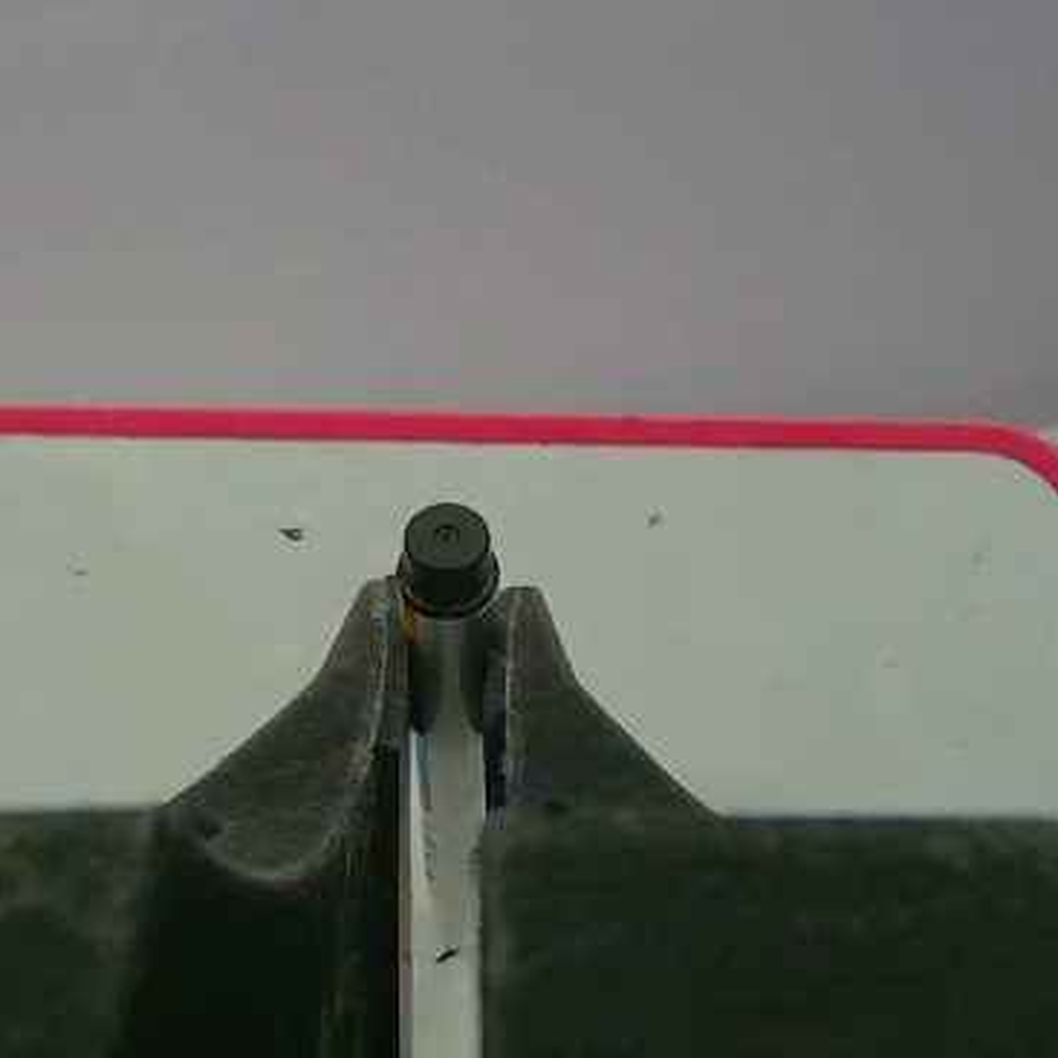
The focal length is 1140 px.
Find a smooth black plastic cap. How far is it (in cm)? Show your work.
Location: (443, 573)
Edges: (446, 504), (446, 617)
Span in the image = 617 - 504 = 113 px
True span: about 1.2 cm
Depth = focal length * true span / span in the image = 1140 * 1.2 / 113 = 12.1 cm
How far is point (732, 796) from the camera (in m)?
0.214
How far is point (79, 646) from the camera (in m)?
0.218
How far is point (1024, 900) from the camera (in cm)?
3.5
